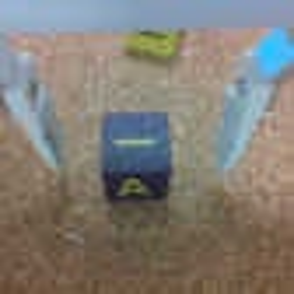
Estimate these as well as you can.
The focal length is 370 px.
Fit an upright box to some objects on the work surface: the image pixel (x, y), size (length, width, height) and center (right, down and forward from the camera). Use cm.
1. dark purple cube: [134, 145], [3.6, 3.3, 3.7], [-0.6, 0.7, 20.0] cm

